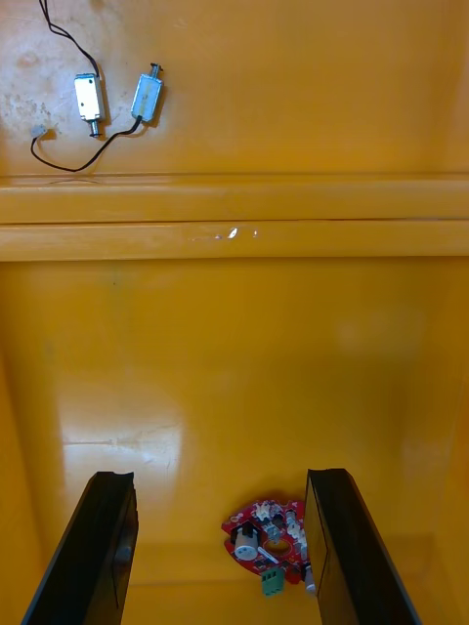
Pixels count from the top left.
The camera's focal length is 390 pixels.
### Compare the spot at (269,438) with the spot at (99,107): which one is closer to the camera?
It looks like the spot at (99,107) is nearer.

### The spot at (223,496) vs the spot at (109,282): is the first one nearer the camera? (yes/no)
No

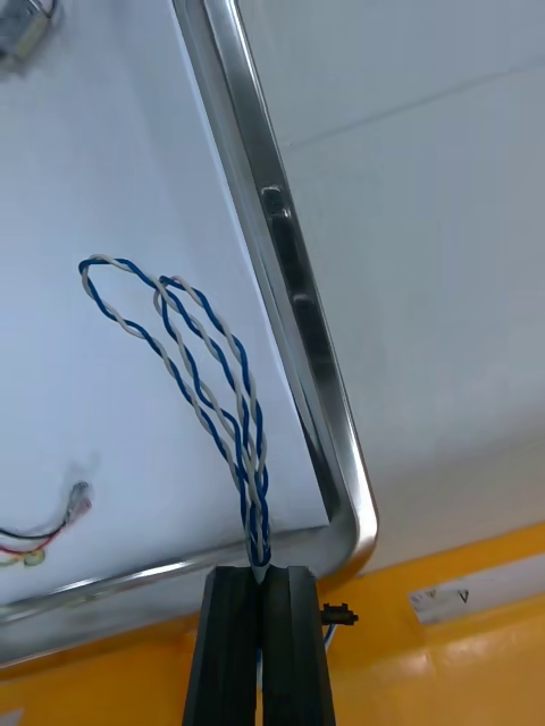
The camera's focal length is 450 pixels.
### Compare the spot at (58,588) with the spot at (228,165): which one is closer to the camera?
It looks like the spot at (228,165) is nearer.

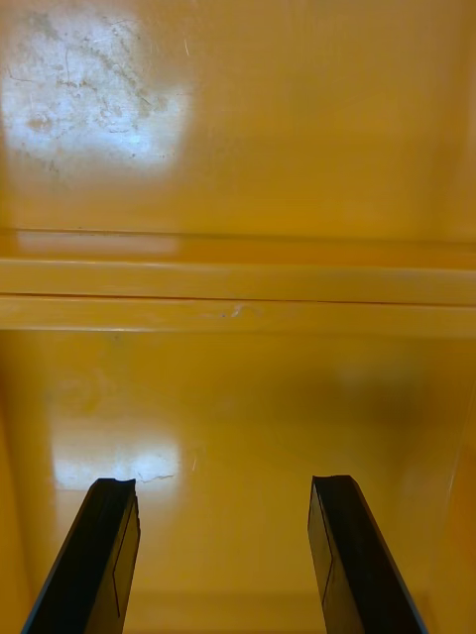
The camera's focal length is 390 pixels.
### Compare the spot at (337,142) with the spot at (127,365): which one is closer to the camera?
It looks like the spot at (337,142) is nearer.

